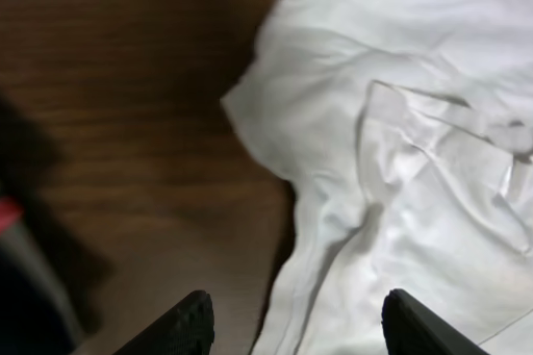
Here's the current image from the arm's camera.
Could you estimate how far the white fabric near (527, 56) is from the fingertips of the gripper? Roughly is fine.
9 in
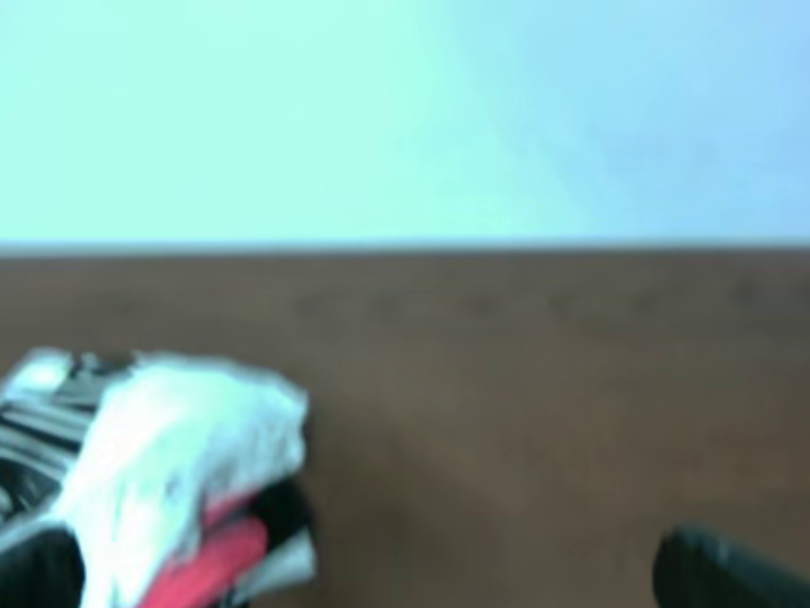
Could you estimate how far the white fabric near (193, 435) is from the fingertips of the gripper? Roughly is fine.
14 in
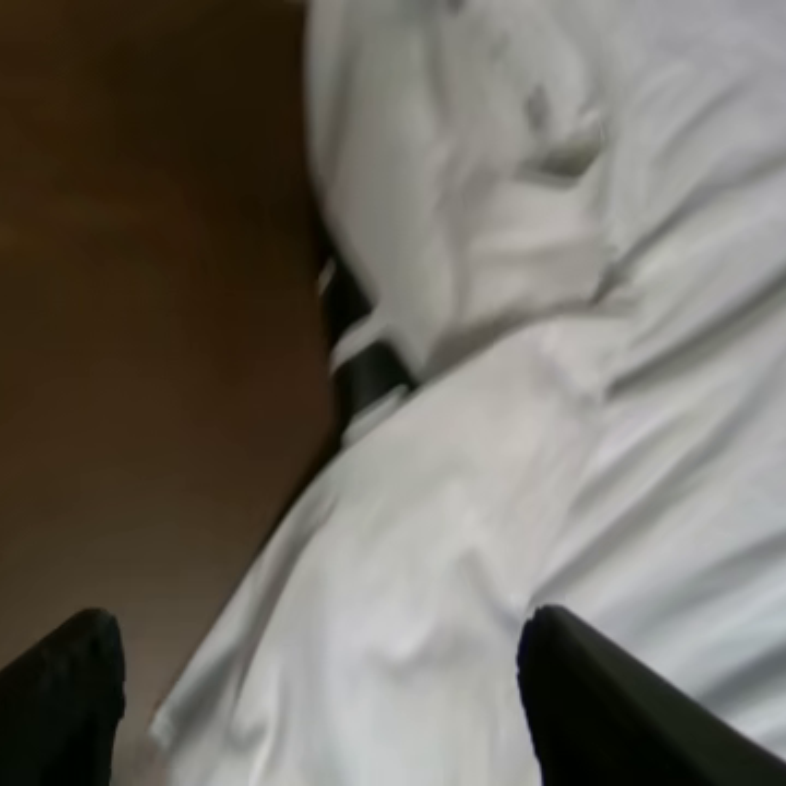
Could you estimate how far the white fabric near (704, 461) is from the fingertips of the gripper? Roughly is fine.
11 in
